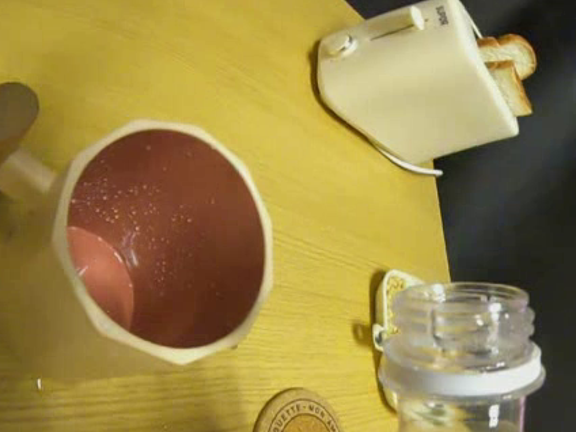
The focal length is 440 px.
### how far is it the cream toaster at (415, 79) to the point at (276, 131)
approx. 0.129 meters

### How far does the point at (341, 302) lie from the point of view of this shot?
approx. 0.359 meters

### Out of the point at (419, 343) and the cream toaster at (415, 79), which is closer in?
the point at (419, 343)

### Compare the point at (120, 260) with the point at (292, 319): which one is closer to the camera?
the point at (120, 260)

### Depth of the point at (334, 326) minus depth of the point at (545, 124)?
approx. -0.283 meters

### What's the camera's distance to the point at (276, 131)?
approx. 0.396 meters

